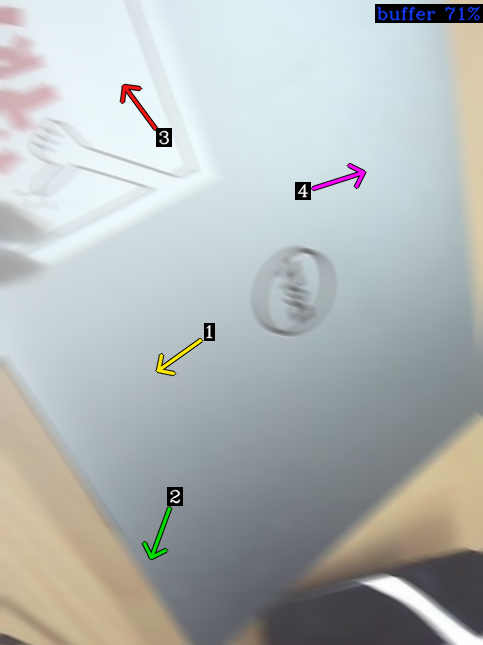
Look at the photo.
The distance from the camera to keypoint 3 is 19.5 cm.
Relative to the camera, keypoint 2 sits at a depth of 27.1 cm.
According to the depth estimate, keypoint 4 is 26.4 cm from the camera.
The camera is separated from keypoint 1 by 23.9 cm.
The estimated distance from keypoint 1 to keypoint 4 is 12.4 cm.
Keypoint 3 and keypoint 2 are 19.5 cm apart.
